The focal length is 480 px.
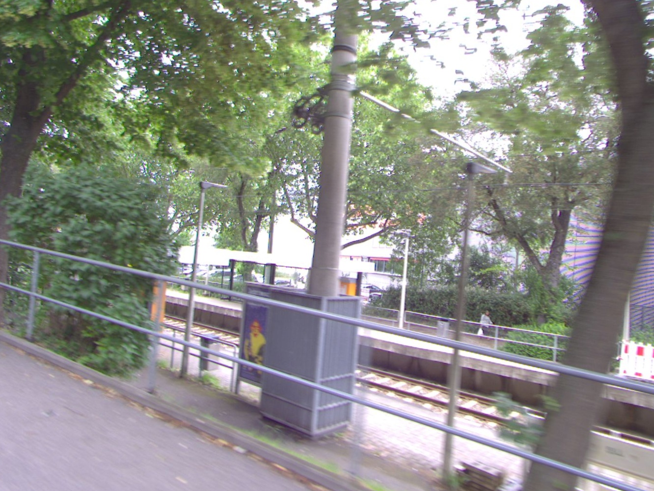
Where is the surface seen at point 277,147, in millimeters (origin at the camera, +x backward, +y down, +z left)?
(-31883, -6064, 3120)

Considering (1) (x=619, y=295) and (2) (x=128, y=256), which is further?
(2) (x=128, y=256)

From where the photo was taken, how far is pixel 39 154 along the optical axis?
26.5ft

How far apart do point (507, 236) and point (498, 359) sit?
12091 mm

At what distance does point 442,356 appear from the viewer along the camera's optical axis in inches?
626

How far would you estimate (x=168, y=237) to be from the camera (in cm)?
649

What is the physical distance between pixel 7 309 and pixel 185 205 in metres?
36.6

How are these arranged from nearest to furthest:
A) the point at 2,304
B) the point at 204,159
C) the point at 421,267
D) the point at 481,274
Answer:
the point at 2,304, the point at 204,159, the point at 481,274, the point at 421,267

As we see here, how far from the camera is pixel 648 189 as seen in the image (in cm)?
274

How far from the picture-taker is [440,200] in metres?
22.8

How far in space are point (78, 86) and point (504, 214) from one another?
19255mm

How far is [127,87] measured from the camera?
21.6 feet

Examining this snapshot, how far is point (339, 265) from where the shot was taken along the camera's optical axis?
7.92m

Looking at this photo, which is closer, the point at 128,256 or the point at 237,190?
the point at 128,256

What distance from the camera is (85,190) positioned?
5515 mm

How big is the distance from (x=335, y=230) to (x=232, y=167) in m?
1.88

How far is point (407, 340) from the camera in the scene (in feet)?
58.1

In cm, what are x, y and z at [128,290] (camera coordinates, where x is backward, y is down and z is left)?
(-598, 52, 233)

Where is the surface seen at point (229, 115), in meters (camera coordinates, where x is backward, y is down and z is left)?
(-7.43, -1.86, 1.44)

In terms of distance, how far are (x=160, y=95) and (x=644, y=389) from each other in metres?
13.0

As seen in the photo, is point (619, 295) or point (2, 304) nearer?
point (619, 295)

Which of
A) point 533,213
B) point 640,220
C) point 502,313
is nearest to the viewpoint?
point 640,220

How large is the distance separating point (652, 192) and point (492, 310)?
88.7 feet
